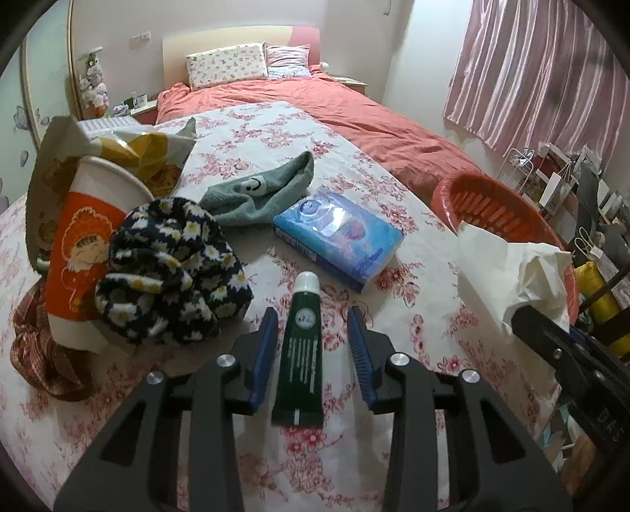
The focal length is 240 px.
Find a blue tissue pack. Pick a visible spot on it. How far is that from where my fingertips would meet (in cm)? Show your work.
Where the fingertips would meet: pixel (314, 320), depth: about 13.1 cm
Blue tissue pack: pixel (339, 240), depth: about 14.3 cm
Forward = object depth - fingertip depth = 14.3 - 13.1 = 1.2 cm
Right of the fingertips: about 1.5 cm
Down from the fingertips: about -4.4 cm
Distance = sqrt(forward^2 + right^2 + down^2) = sqrt(1.2^2 + 1.5^2 + (-4.4)^2) = 4.8 cm
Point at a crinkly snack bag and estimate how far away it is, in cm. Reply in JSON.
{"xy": [130, 154], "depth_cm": 8.9}
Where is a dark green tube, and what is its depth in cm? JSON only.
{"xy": [301, 347], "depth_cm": 9.9}
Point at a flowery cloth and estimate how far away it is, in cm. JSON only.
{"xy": [276, 130], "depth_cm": 28.7}
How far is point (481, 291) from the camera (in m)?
0.11
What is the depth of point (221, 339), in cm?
11.6
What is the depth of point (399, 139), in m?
0.92
